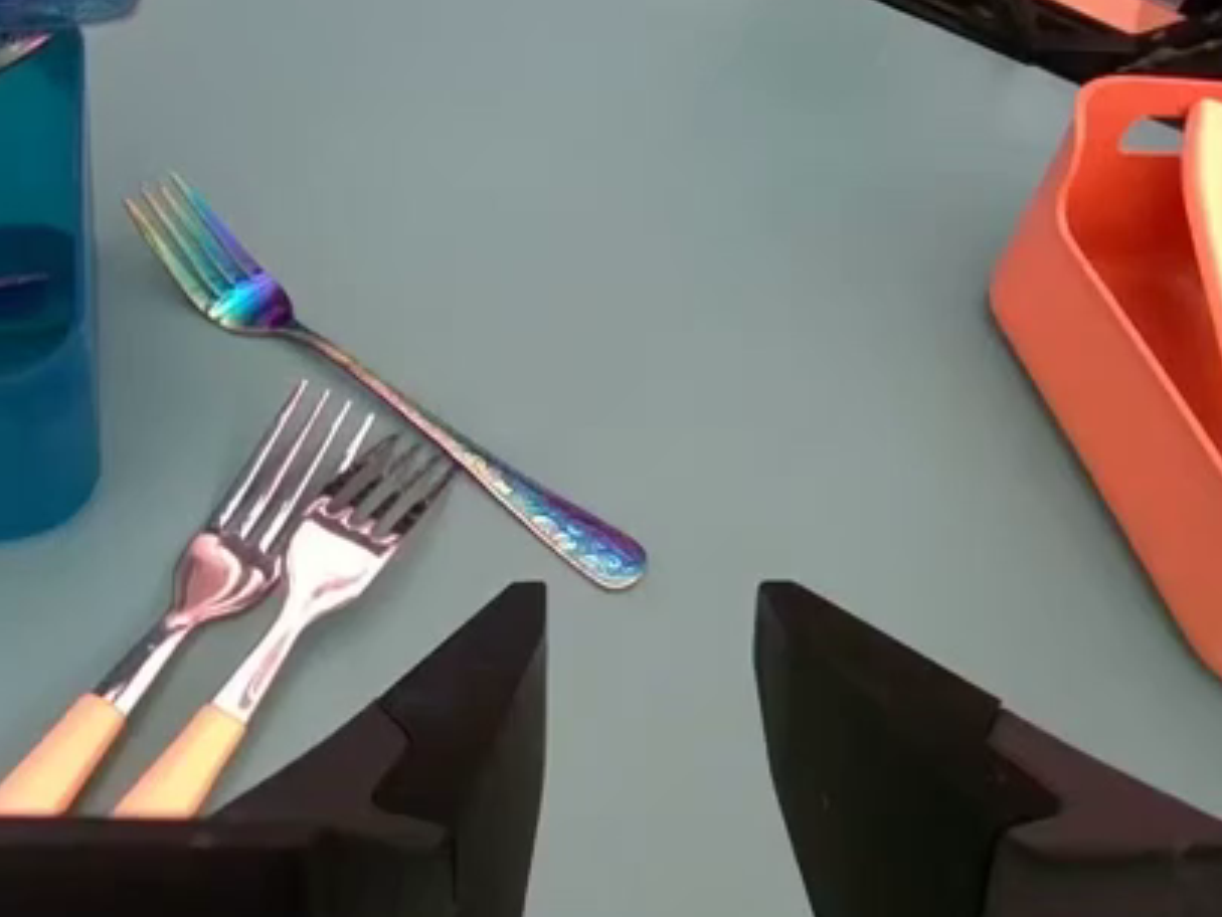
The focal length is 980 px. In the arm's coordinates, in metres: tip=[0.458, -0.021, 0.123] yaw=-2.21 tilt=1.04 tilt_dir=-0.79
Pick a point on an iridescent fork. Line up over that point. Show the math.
Iridescent fork: pixel (387, 393)
Spot straight below the gripper: (462, 905)
Error right in the image ≈ -0.031 m
Error up in the image ≈ 0.132 m
Image right, in the arm's axes = (cos(yaw), sin(yaw)) = (cos(-2.21), sin(-2.21)) = (-0.597, -0.803)
Image up, in the arm's axes = (-sin(yaw), cos(yaw)) = (0.803, -0.597)
Move = error right * image right + error up * image up = -0.031 * (-0.597, -0.803) + 0.132 * (0.803, -0.597) = (0.125, -0.054) m
Target = tip + move = (0.458, -0.021) + (0.125, -0.054) = (0.583, -0.075) m
Length of the move = sqrt(0.125^2 + (-0.054)^2) = 0.136 m
Already lined up (within 0.02 m)? 0.136 >= 0.02, so no
